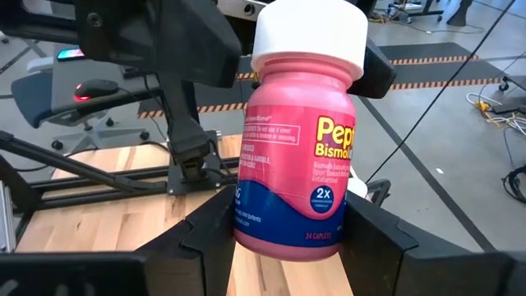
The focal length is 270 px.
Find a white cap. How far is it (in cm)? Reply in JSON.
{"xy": [318, 27], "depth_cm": 8.2}
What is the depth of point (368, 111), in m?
2.393
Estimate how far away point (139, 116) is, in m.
2.261
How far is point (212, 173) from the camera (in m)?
0.646
